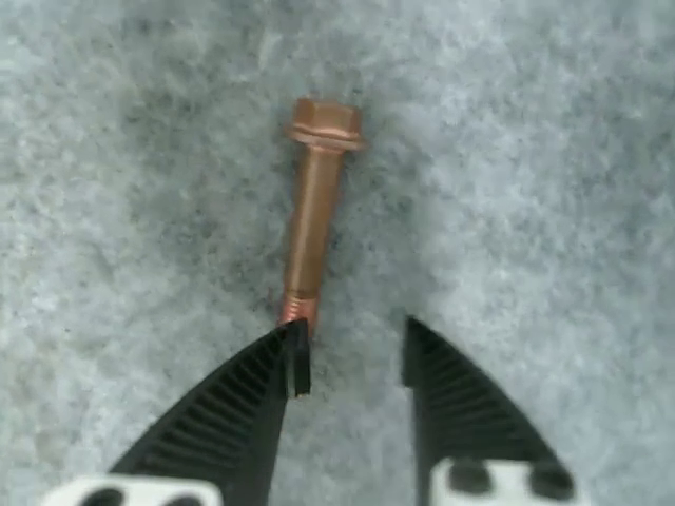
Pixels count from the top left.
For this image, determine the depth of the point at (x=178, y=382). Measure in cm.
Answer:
Approximately 13.7 centimeters
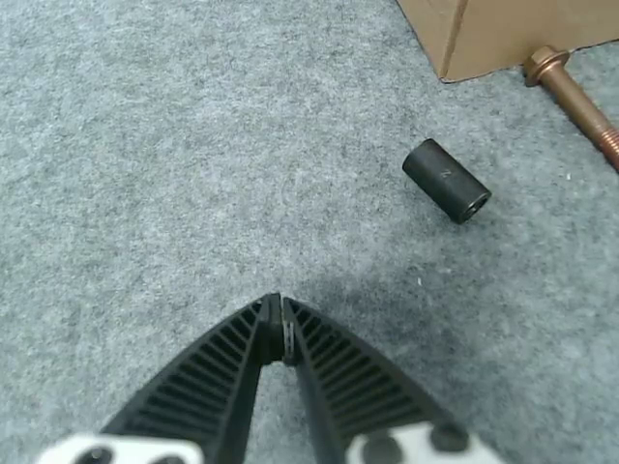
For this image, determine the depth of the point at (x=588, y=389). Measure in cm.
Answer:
Approximately 15.4 centimeters
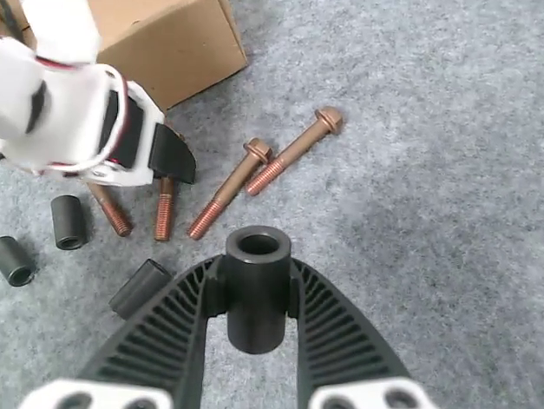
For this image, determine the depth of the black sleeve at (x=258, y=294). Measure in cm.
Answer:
Approximately 10.5 centimeters
